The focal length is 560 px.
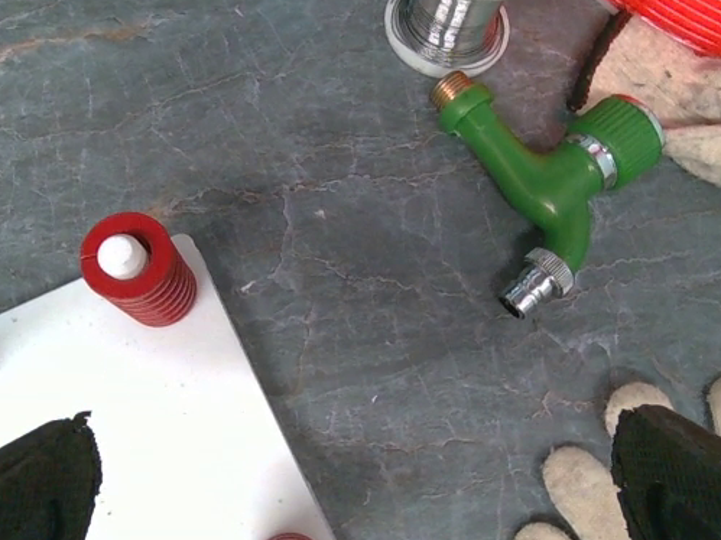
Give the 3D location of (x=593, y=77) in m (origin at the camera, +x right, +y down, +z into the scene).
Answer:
(0.113, -0.094, 0.274)

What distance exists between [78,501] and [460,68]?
0.825ft

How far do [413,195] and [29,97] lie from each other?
0.615 feet

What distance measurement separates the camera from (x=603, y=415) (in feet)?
0.819

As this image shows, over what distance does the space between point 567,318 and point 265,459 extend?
146mm

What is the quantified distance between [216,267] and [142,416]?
69 millimetres

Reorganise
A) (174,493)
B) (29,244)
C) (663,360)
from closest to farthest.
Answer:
1. (174,493)
2. (29,244)
3. (663,360)

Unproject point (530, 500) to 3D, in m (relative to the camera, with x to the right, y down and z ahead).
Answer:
(0.070, 0.095, 0.238)

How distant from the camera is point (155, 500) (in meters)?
0.209

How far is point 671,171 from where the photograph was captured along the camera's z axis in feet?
0.924

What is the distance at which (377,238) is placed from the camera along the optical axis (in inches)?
10.12

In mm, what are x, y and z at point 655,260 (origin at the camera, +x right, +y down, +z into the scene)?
(139, -5, 270)

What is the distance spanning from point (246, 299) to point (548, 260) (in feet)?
0.426

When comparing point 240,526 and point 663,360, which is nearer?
point 240,526

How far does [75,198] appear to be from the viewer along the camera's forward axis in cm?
24.5

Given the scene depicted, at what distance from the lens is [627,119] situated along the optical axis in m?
0.244

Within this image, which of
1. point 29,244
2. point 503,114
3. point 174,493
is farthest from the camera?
point 503,114

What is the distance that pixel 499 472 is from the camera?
239 mm

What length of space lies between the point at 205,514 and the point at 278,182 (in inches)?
5.59

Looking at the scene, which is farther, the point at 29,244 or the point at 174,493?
the point at 29,244

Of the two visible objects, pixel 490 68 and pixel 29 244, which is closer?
pixel 29 244

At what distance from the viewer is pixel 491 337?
0.828ft

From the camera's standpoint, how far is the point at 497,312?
25.5 cm
